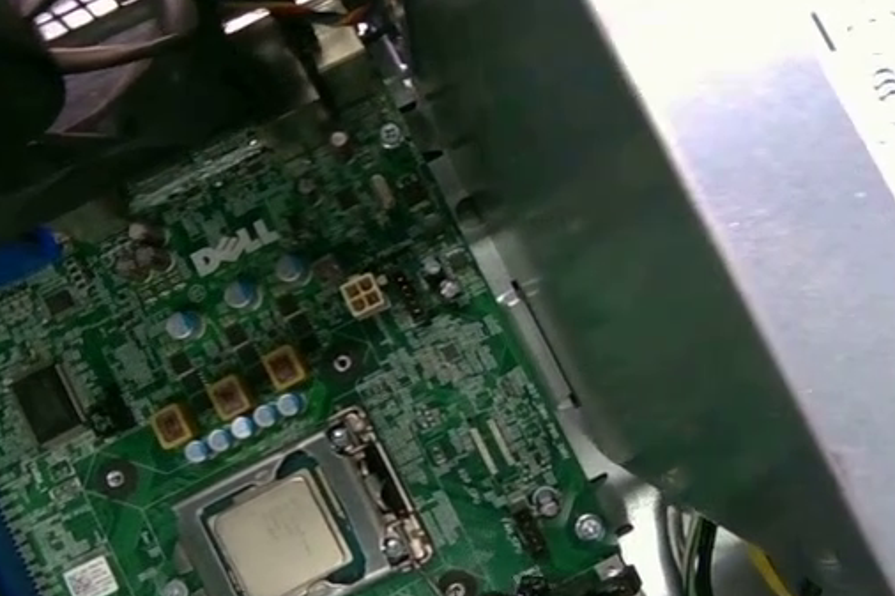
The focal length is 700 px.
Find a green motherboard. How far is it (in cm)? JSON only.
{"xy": [262, 428], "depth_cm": 20.6}
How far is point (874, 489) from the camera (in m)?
0.070
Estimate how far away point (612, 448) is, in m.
0.196
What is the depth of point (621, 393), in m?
0.152
